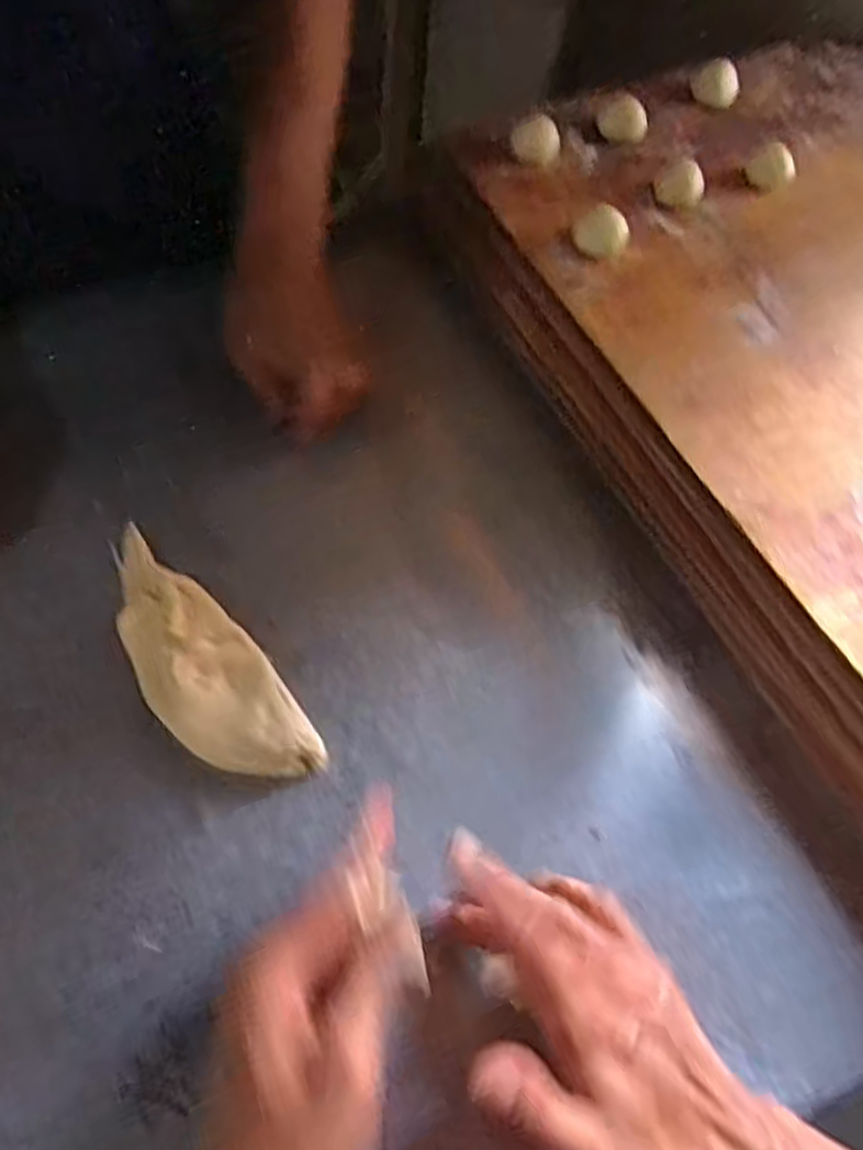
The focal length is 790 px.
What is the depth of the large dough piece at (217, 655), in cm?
42.5
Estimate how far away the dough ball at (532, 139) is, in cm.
55.8
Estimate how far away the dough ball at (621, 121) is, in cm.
57.9
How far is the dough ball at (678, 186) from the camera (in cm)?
54.6
